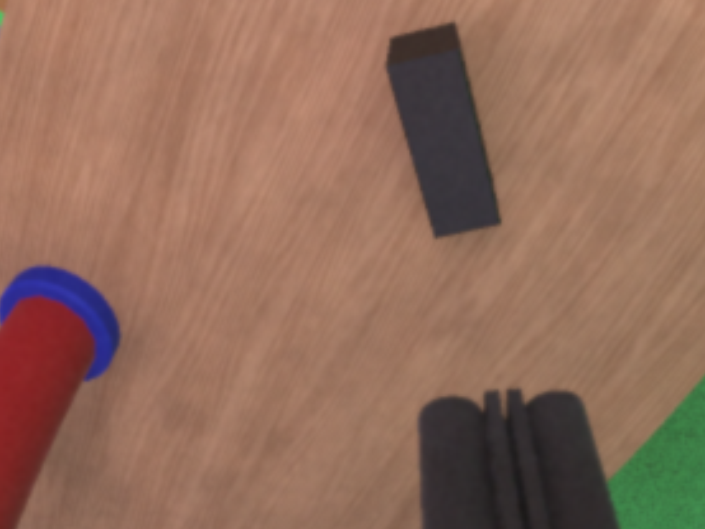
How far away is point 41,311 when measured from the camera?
1.467 ft

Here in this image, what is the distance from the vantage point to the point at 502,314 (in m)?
0.455

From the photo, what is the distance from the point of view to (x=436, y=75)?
31.8 cm

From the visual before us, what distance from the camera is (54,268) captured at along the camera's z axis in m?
0.468

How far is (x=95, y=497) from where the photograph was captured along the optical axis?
0.613 metres

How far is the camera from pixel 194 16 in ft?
1.197

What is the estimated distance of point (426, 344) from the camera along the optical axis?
474 mm
